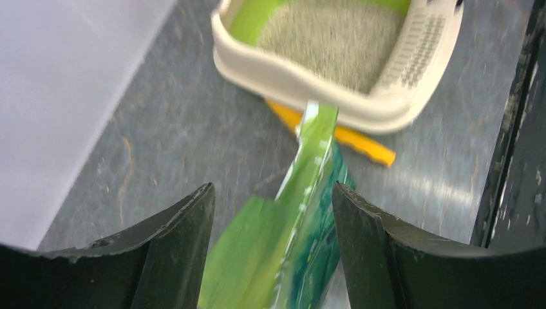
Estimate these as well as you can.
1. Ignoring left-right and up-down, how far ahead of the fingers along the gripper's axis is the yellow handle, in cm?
22.2 cm
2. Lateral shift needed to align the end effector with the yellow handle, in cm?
11.8 cm to the right
